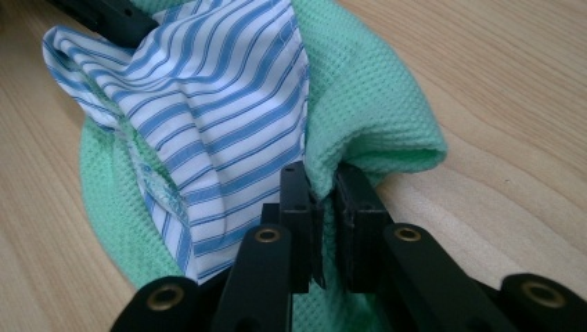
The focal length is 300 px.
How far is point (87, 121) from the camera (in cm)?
12.9
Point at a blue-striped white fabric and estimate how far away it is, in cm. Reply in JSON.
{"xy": [206, 89], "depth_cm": 11.3}
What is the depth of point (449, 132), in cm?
12.4
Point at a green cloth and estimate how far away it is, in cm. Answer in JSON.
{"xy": [374, 130], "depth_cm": 8.4}
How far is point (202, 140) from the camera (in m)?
0.098
